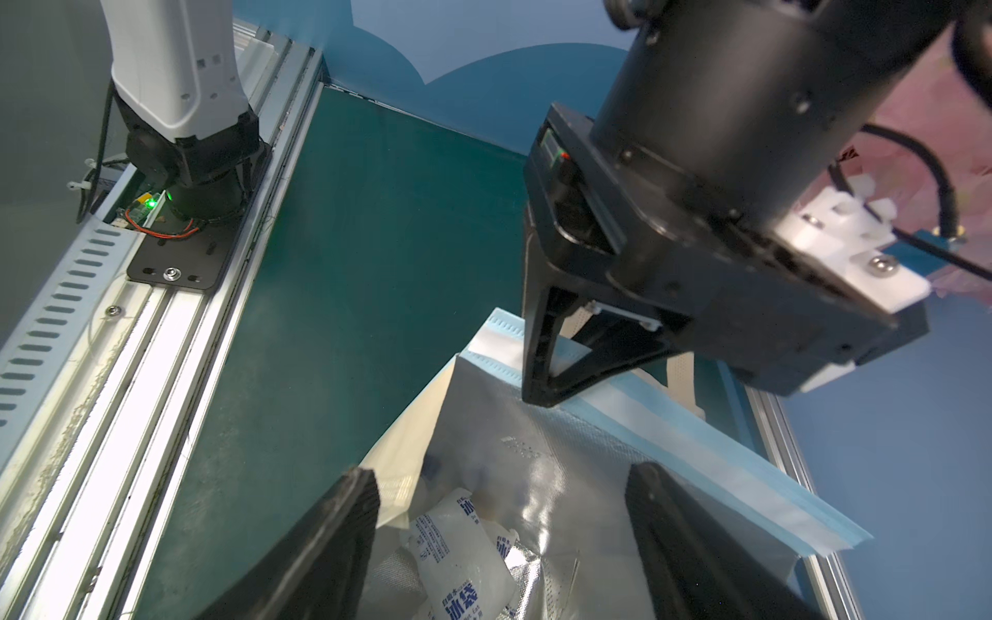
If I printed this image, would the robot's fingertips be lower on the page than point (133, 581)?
no
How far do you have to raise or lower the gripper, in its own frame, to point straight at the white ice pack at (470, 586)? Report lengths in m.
0.235 down
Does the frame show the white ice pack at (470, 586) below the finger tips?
yes
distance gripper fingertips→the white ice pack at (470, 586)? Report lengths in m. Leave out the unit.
0.251
